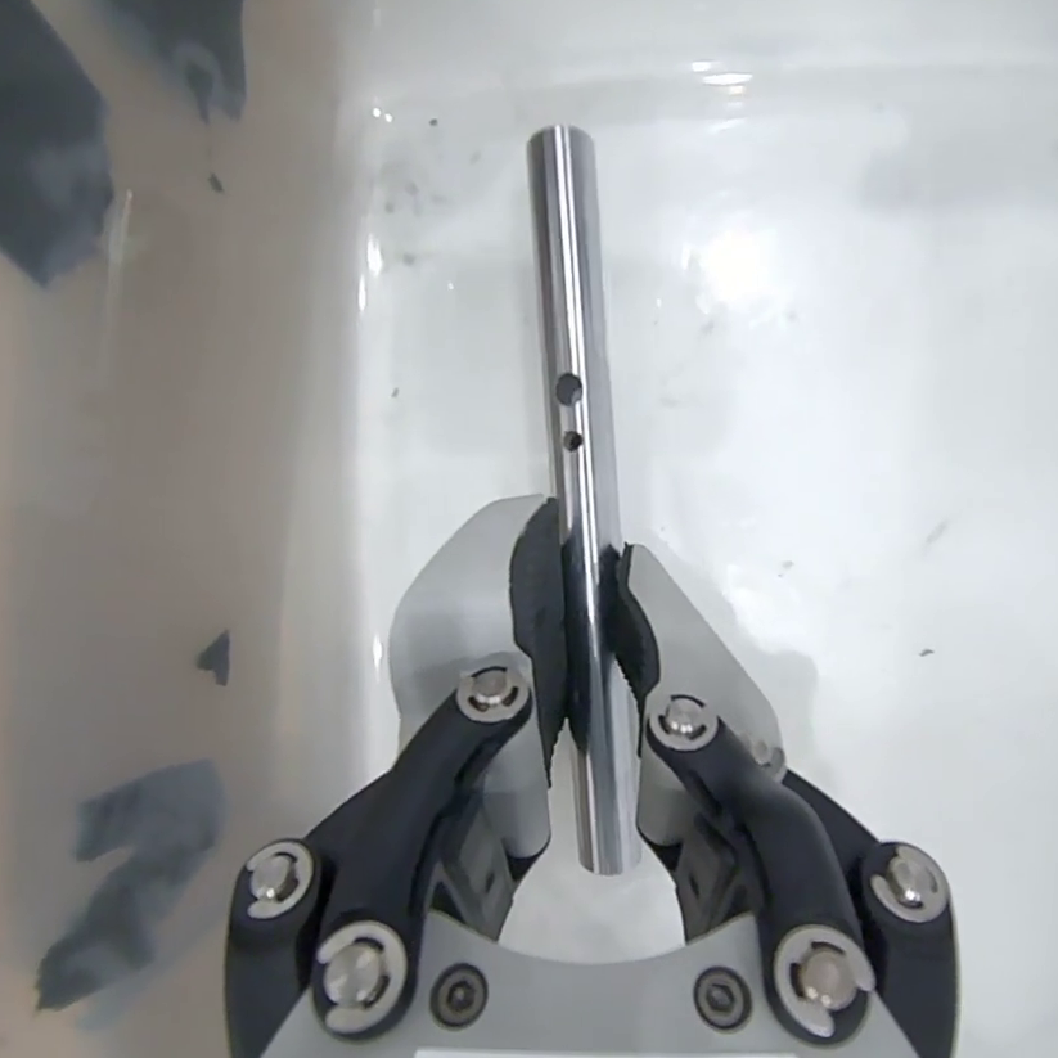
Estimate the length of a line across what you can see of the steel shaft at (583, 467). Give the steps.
Actual span ≈ 15.3 cm
Edge pixels: (559, 125), (613, 873)
Span in the image = sqrt((613 - 559)^2 + (873 - 125)^2) = 750 px
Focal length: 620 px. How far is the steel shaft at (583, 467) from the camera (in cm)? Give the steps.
Depth = focal length * actual span / span in the image = 620 * 15.3 / 750 = 12.6 cm
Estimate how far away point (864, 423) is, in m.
0.126
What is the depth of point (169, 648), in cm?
9.6
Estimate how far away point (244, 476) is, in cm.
11.2
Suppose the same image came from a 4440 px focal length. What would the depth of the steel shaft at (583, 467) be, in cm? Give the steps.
Depth = focal length * actual span / span in the image = 4440 * 15.3 / 750 = 90.6 cm
